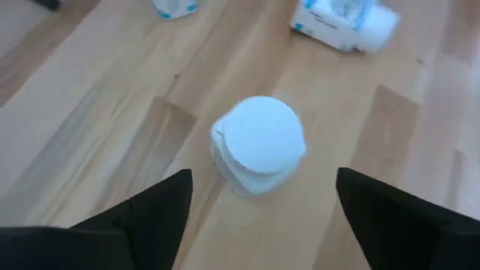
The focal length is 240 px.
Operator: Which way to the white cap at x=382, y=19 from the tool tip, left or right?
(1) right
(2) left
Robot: (1) right
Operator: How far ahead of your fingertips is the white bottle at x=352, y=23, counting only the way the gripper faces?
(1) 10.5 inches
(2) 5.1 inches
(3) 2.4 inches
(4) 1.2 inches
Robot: (2) 5.1 inches
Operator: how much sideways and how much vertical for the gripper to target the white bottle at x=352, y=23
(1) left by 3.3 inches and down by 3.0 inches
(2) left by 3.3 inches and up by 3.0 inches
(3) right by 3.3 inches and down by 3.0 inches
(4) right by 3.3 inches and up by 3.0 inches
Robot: (4) right by 3.3 inches and up by 3.0 inches
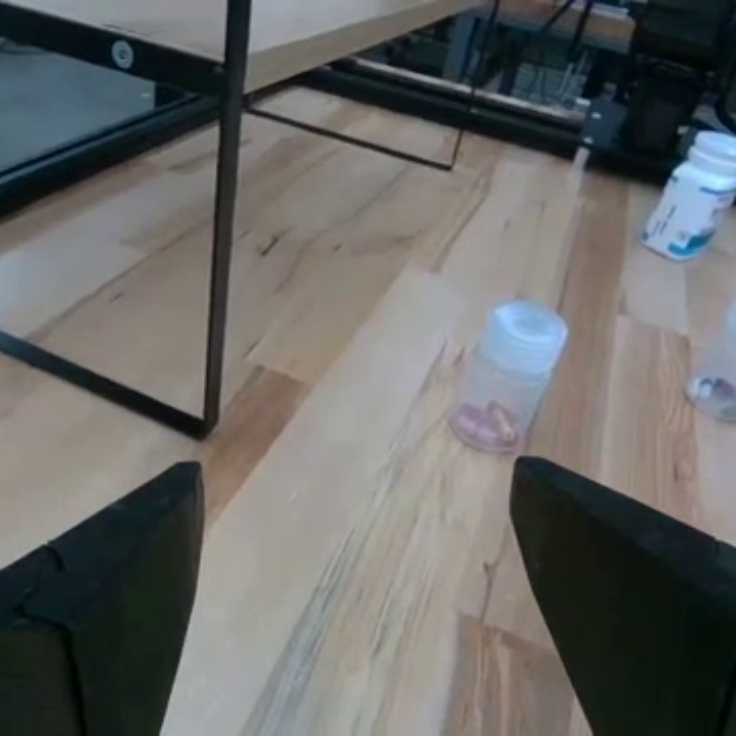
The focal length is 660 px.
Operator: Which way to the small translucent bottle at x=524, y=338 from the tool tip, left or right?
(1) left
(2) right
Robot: (2) right
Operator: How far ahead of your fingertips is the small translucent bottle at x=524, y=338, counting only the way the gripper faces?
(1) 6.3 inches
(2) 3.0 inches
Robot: (1) 6.3 inches
